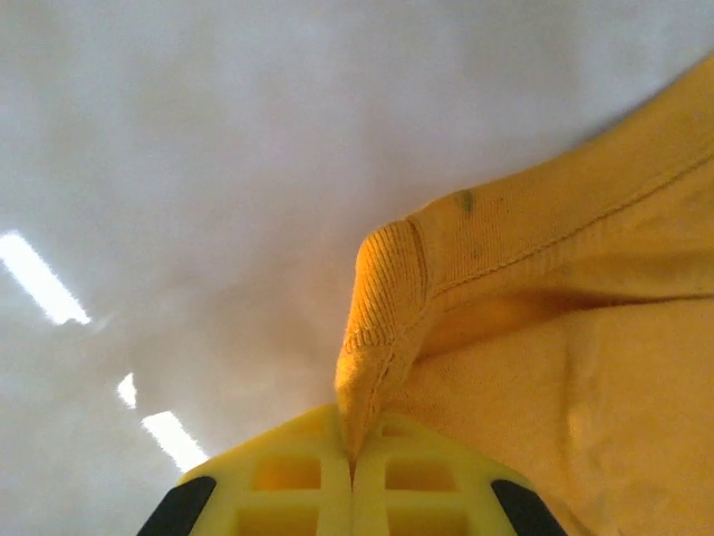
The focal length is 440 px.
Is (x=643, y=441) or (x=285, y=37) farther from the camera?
(x=643, y=441)

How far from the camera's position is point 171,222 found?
94 millimetres

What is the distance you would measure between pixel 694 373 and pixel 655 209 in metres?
0.058

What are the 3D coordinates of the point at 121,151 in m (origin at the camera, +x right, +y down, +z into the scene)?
(-0.046, -0.024, 0.088)

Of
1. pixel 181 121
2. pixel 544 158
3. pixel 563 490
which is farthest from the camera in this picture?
pixel 563 490

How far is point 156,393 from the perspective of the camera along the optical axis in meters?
0.102

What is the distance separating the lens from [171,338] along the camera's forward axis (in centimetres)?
10.0

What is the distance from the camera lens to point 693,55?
114 millimetres

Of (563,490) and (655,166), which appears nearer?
(655,166)

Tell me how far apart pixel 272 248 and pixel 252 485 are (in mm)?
51

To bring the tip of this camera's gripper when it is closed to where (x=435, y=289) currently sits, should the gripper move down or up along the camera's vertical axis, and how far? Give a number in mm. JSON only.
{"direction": "up", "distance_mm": 30}

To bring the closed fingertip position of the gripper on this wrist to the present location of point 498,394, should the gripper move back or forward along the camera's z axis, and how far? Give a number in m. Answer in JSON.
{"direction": "forward", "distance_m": 0.025}

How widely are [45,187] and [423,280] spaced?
0.080m

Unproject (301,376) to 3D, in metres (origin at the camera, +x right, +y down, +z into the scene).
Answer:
(-0.012, 0.026, 0.110)

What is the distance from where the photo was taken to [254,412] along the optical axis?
10.9cm

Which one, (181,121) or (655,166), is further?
(655,166)

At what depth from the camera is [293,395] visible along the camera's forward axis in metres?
0.111

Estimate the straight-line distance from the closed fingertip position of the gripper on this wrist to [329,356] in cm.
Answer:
2.2

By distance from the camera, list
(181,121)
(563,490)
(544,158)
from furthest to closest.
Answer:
1. (563,490)
2. (544,158)
3. (181,121)

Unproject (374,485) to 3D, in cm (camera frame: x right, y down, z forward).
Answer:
(0.4, 3.1, 6.3)

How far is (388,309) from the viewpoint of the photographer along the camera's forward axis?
0.092m

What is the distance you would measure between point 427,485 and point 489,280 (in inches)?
2.05

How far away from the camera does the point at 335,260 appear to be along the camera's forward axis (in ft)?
0.342

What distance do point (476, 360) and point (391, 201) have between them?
47 mm

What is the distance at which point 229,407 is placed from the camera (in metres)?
0.107

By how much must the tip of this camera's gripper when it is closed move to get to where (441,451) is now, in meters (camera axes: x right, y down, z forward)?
(0.014, -0.005, -0.021)
